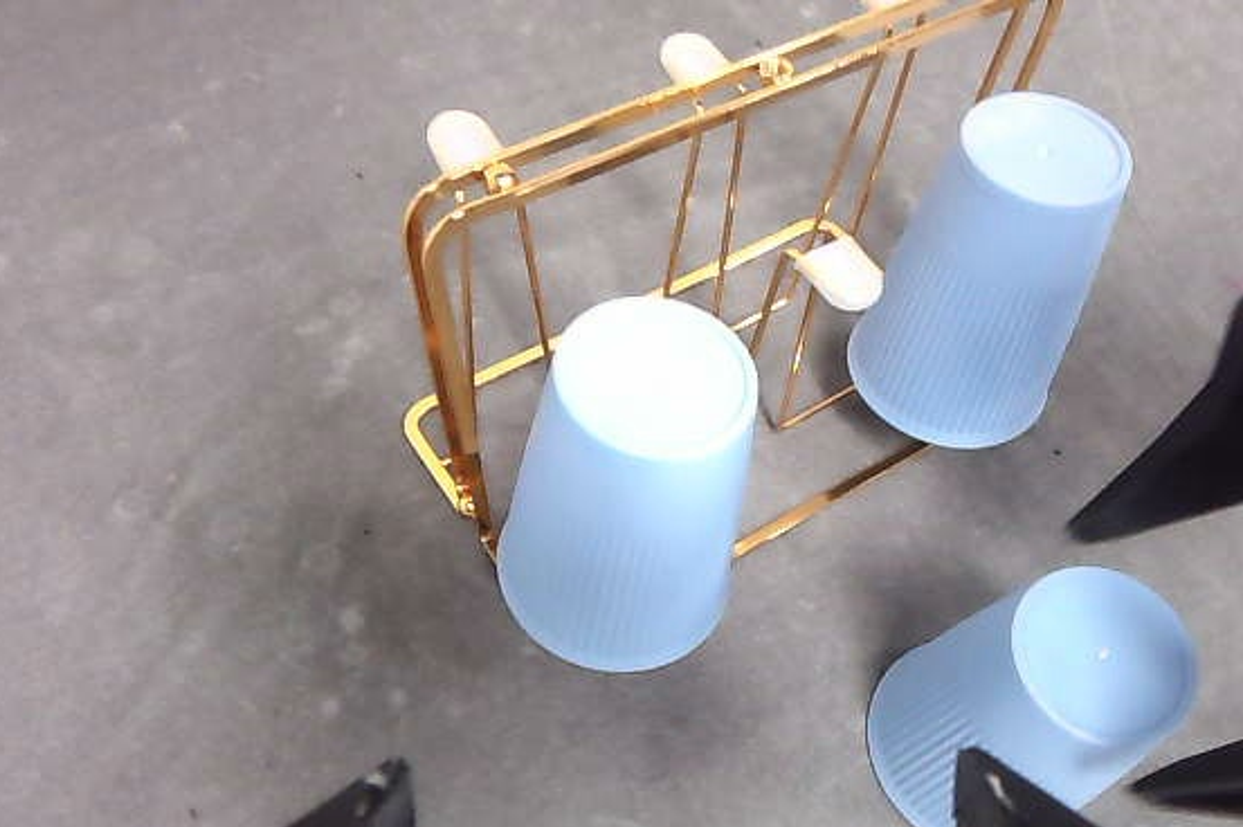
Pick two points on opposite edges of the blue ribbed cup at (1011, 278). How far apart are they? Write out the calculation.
Real size ≈ 6.7 cm
Edge pixels: (908, 226), (1079, 312)
Size in pixels = sqrt((1079 - 908)^2 + (312 - 226)^2) = 191 px
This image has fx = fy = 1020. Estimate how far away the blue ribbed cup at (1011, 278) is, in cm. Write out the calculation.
Depth = focal length * real size / size in pixels = 1020 * 6.7 / 191 = 35.8 cm
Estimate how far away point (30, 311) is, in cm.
43.7
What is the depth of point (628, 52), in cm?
54.6
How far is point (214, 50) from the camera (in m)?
0.512
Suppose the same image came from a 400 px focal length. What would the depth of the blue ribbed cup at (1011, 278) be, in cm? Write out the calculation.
Depth = focal length * real size / size in pixels = 400 * 6.7 / 191 = 14.0 cm
